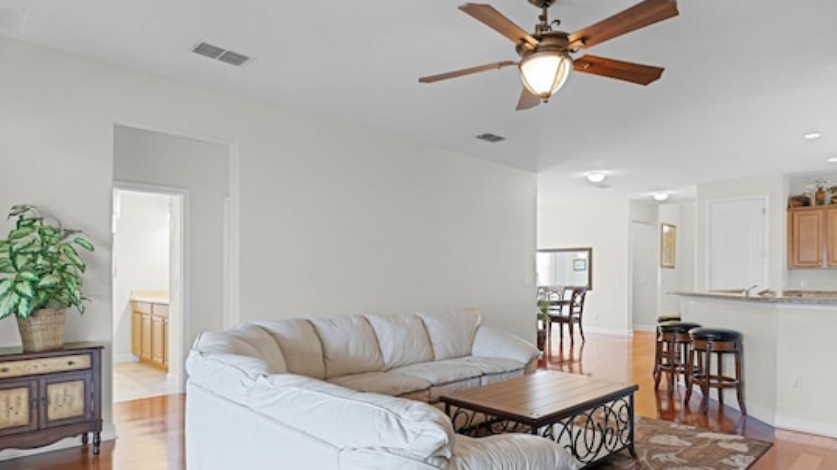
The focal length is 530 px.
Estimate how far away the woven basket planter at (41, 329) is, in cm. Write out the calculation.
Endpoints: (16, 322), (65, 322)
Actual span ≈ 30.5 cm
Span in the image = 65 - 16 = 49 px
Depth = focal length * actual span / span in the image = 530 * 30.5 / 49 = 329.9 cm
